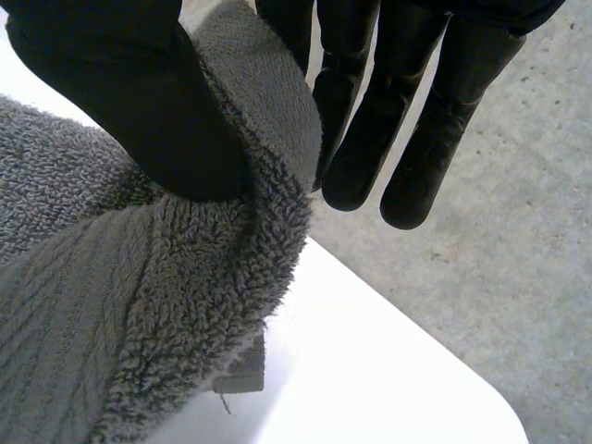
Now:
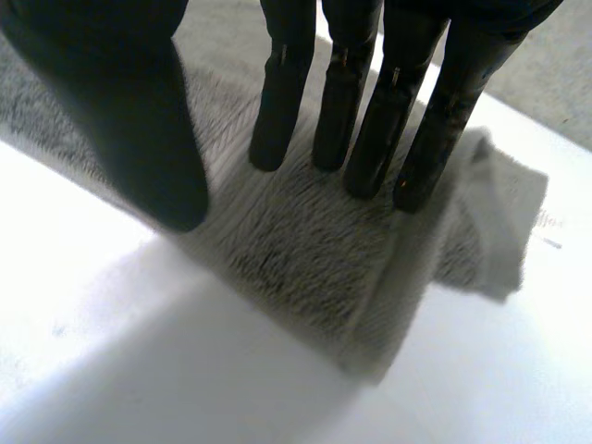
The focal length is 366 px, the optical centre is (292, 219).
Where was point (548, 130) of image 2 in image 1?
[379, 296]
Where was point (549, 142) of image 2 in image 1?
[377, 313]
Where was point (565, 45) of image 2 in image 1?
[390, 231]
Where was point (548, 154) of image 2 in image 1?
[373, 331]
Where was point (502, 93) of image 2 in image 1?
[345, 258]
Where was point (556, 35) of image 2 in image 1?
[383, 222]
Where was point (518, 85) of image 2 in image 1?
[357, 254]
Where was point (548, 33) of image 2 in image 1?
[378, 219]
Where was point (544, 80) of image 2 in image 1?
[376, 254]
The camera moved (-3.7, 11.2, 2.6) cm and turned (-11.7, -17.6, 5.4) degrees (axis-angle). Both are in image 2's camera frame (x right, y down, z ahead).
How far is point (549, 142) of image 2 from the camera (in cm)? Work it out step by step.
In image 1: (377, 313)
Lens distortion: small
Corrected for the turn = (377, 313) rotated by (11.7, 17.6, -5.4) degrees = (510, 228)
Disparity in y = 228 − 142 = 86 px
Pixels from centre = 228 − 219 = 9 px
Depth = (focal length × move down − pixels from centre × move ahead) ÷ disparity = (366 × 11.2 − 9 × 2.6) ÷ 86 = (4099.2 − 23.4) ÷ 86 = 4075.8 ÷ 86 = 47.4 cm
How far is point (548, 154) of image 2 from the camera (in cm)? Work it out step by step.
In image 1: (373, 331)
Lens distortion: small
Corrected for the turn = (373, 331) rotated by (11.7, 17.6, -5.4) degrees = (506, 247)
Disparity in y = 247 − 154 = 93 px
Pixels from centre = 247 − 219 = 28 px
Depth = (focal length × move down − pixels from centre × move ahead) ÷ disparity = (366 × 11.2 − 28 × 2.6) ÷ 93 = (4099.2 − 72.8) ÷ 93 = 4026.4 ÷ 93 = 43.3 cm
